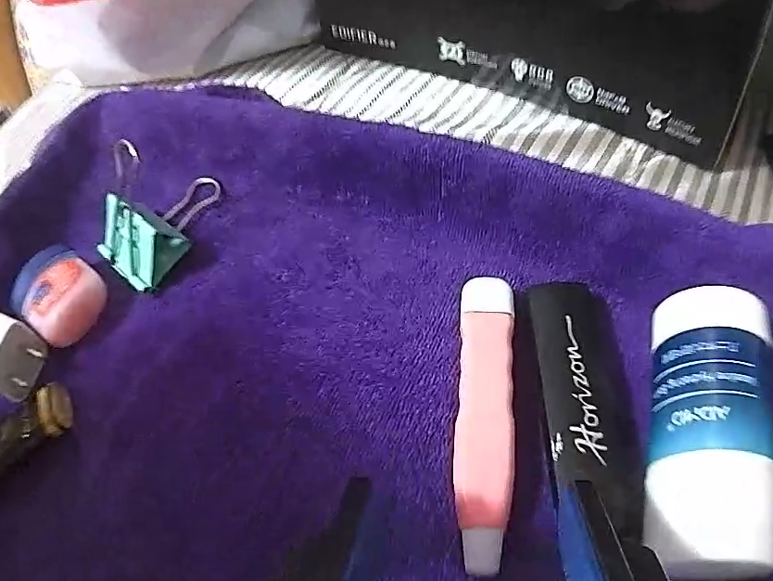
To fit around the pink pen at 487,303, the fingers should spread 1.6 cm.
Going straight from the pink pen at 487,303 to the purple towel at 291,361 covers 6.5 cm.
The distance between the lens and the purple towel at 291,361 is 17.6 cm.
